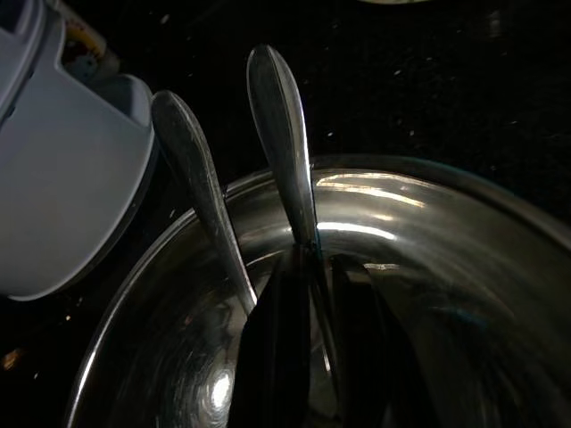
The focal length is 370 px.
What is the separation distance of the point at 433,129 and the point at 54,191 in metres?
0.226

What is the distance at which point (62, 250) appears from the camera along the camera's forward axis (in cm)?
24.2

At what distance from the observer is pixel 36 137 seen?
0.701 feet

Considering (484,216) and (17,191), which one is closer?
(484,216)

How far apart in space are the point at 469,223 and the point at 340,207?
0.136 ft

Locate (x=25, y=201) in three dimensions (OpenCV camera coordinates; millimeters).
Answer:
(-158, -5, 217)

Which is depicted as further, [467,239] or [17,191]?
[17,191]

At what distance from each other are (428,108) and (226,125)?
5.37 inches

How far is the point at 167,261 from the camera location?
0.142 m

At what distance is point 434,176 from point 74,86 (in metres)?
0.224

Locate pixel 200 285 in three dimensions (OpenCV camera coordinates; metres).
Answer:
(-0.035, 0.030, 0.144)

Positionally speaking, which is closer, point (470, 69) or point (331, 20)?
point (470, 69)

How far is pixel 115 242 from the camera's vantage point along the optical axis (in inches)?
10.45

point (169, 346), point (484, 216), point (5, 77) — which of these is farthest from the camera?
point (5, 77)

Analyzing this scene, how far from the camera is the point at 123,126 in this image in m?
0.256

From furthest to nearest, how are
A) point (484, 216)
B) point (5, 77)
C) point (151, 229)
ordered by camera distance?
point (151, 229), point (5, 77), point (484, 216)

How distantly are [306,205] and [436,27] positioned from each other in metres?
0.162

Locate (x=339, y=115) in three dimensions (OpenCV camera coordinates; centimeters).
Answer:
(3.0, -5.5, 20.7)

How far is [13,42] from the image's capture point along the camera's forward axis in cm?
20.0

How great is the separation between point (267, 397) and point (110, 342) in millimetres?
99

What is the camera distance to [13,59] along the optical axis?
19.9 cm

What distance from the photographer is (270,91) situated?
0.315 ft

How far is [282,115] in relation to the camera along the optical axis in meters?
0.095
